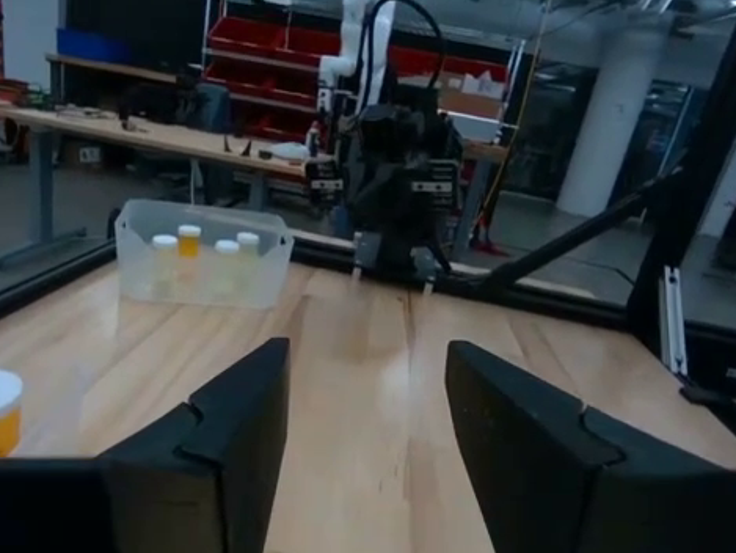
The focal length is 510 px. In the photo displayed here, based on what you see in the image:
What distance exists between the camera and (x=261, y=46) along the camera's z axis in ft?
11.508

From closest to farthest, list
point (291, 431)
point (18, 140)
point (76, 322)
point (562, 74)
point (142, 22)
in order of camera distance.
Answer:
1. point (291, 431)
2. point (76, 322)
3. point (142, 22)
4. point (18, 140)
5. point (562, 74)

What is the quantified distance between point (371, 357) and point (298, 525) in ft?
0.786

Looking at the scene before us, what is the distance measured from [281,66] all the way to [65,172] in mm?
2091

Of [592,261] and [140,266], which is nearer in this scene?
[140,266]

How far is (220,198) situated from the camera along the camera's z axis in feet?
9.758

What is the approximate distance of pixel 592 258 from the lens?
4.253 m

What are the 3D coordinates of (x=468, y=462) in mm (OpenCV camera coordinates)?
(18, 34, 95)

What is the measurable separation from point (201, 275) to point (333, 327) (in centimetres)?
16.0

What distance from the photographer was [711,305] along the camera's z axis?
3.748 m

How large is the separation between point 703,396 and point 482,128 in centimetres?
191.5

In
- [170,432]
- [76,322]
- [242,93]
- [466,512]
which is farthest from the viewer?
[242,93]

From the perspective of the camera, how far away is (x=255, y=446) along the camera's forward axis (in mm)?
74

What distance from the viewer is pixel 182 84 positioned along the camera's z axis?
288.1 cm

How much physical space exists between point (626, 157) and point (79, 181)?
5.067 meters

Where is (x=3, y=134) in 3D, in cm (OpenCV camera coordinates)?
(-318.5, -124.3, 418.1)

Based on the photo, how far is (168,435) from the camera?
2.47 inches

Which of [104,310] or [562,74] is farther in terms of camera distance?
[562,74]

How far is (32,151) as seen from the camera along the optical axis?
2.533m

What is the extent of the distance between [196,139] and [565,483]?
8.163 ft

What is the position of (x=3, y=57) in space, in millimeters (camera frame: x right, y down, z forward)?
(-3134, -1886, 4113)

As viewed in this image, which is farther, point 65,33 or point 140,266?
point 65,33

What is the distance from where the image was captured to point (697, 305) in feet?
12.055
